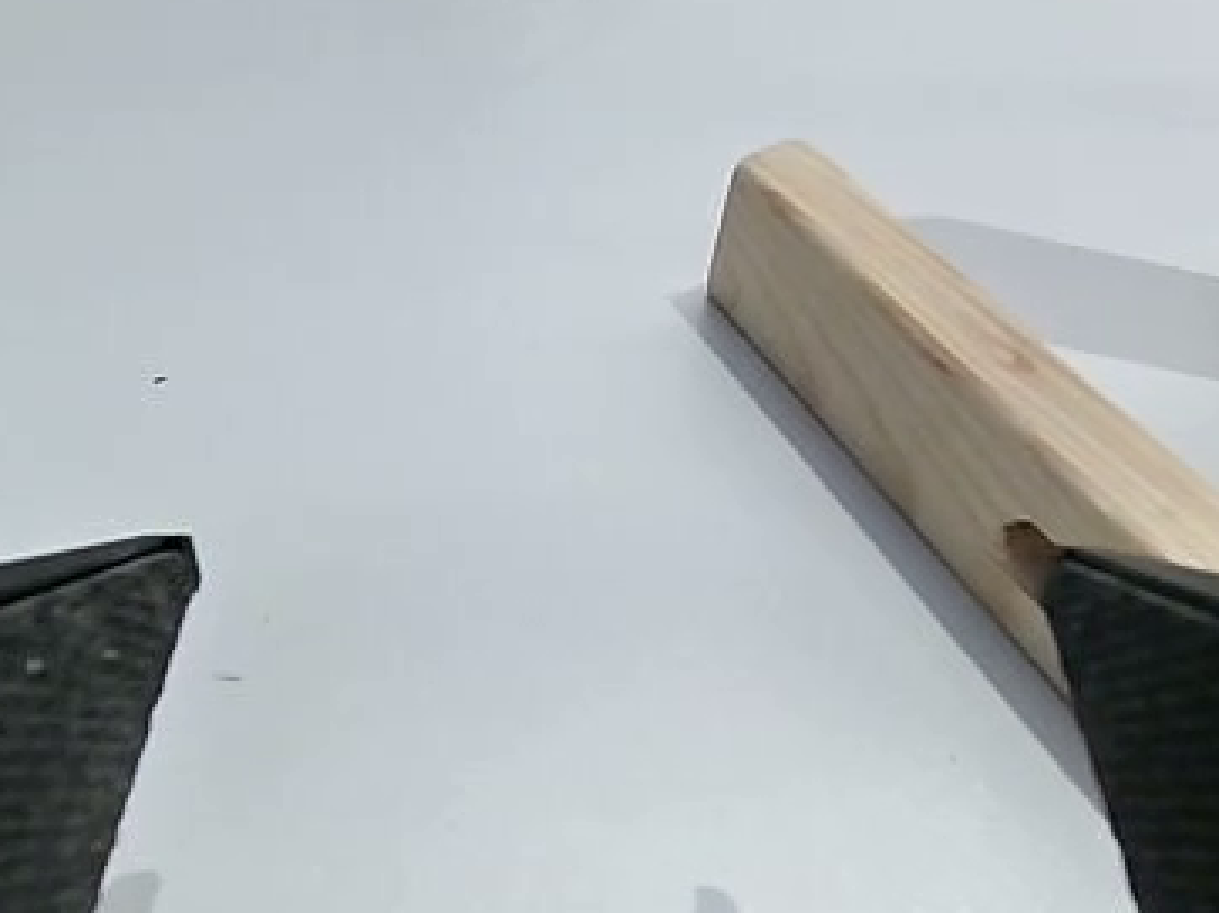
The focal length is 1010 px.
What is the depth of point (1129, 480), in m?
0.154
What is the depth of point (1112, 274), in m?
0.254
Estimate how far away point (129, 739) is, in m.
0.086
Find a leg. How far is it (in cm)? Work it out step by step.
Position in the image: (964, 395)
Edge pixels: (919, 532), (1065, 360)
Size in pixels = sqrt((1065 - 919)^2 + (532 - 360)^2) = 226 px
Real size: about 3.8 cm
Distance from the camera = focal length * real size / size in pixels = 1010 * 3.8 / 226 = 17.0 cm
